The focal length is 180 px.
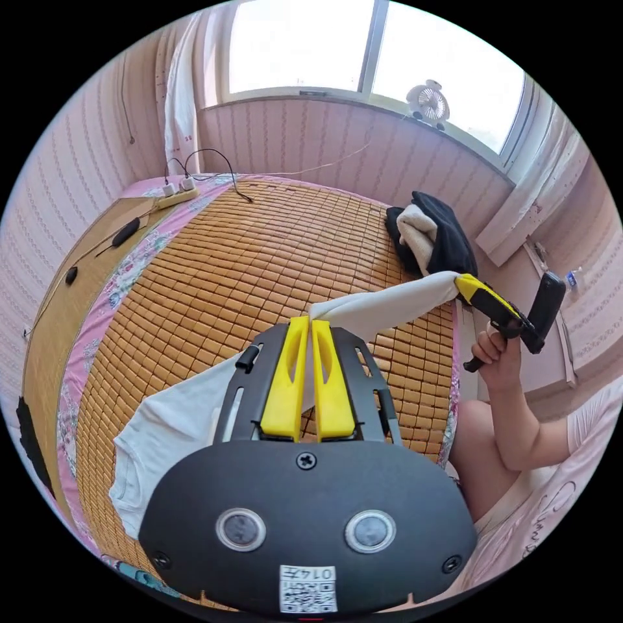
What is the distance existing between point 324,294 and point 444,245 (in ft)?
0.919

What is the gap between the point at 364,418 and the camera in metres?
0.063

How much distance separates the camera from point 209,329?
312mm

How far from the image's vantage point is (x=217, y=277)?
0.367 metres

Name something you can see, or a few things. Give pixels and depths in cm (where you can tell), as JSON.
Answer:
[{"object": "white long sleeve", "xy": [169, 422], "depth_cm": 21.7}, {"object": "taut band", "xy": [396, 302]}, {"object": "bamboo mat", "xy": [259, 259], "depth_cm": 39.8}]

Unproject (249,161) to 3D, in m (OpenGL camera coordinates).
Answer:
(-0.514, 1.240, -1.080)

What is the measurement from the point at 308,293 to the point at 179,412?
32.7cm

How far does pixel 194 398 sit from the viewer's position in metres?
0.247

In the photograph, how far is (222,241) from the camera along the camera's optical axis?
0.418m

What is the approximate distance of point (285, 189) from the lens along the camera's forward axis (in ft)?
1.861

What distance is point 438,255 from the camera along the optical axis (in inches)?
12.63

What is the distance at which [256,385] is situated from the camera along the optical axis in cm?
7.4

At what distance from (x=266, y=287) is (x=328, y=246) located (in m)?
0.194

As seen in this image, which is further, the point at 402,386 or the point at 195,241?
the point at 195,241

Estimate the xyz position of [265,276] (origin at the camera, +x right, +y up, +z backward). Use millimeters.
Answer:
(-104, 90, -379)

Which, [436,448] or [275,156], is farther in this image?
[275,156]

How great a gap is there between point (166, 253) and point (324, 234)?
1.465ft

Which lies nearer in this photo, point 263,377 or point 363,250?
point 263,377
